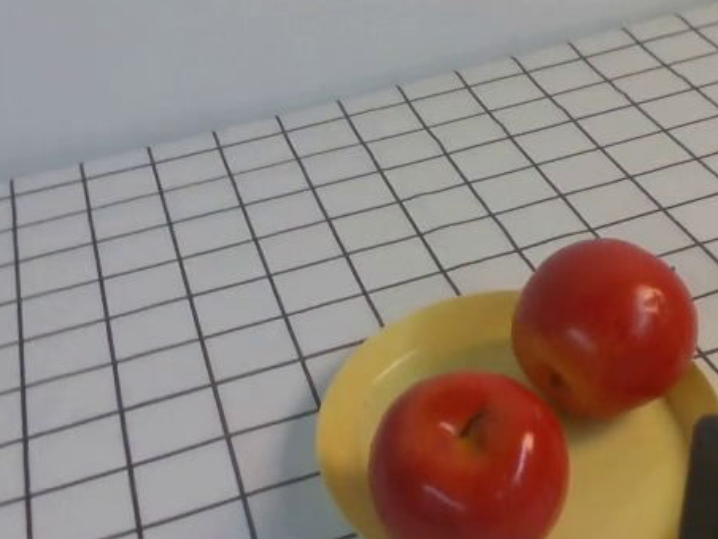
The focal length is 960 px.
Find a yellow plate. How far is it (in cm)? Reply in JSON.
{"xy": [615, 530], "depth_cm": 40.6}
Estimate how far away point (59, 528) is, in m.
0.45
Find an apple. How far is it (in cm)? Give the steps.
Pixel: (470, 466)
Edge pixels: (370, 492), (566, 452)
Span in pixels = √((566 − 370)² + (492 − 452)²) = 200 px
True span ≈ 7.9 cm
Depth = focal length × true span ÷ span in pixels = 960 × 7.9 ÷ 200 = 37.9 cm
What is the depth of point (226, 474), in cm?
46.1
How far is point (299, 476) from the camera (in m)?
0.45
